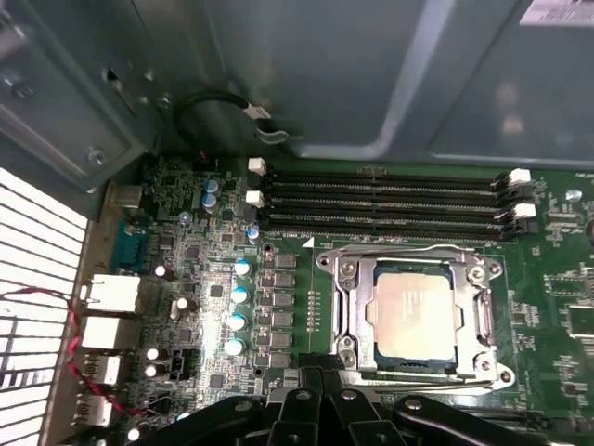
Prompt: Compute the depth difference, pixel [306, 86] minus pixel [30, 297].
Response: The range offset of pixel [306, 86] beyond pixel [30, 297] is 2.8 centimetres.

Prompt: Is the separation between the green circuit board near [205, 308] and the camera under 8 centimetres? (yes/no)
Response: No

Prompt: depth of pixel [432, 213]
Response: Seen from the camera, pixel [432, 213] lies at a depth of 21.1 centimetres.

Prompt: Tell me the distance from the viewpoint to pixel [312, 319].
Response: As far as I can tell, pixel [312, 319] is 19.6 centimetres from the camera.

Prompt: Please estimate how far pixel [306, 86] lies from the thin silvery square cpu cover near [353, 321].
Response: A straight line from pixel [306, 86] to the thin silvery square cpu cover near [353, 321] would be 11.8 centimetres long.

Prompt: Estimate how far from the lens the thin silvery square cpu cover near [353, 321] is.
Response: In camera coordinates, the thin silvery square cpu cover near [353, 321] has a depth of 19.0 centimetres.

